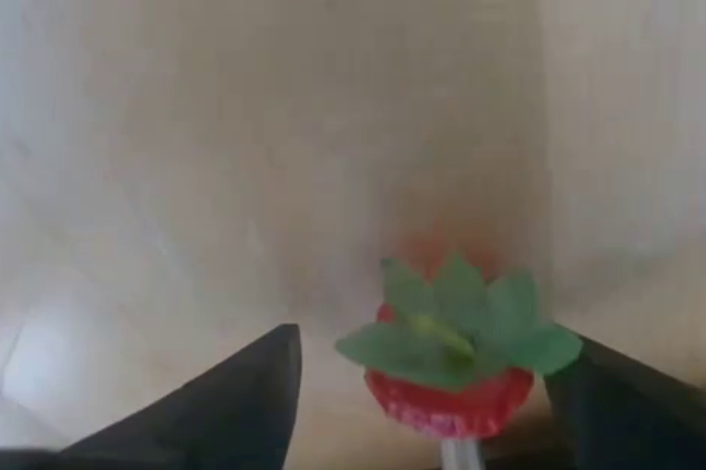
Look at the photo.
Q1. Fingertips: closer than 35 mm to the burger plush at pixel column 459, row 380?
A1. Burger plush not visible.

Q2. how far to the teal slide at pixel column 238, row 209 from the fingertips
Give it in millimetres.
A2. Teal slide not visible.

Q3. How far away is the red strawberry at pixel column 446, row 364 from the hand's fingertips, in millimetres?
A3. 17

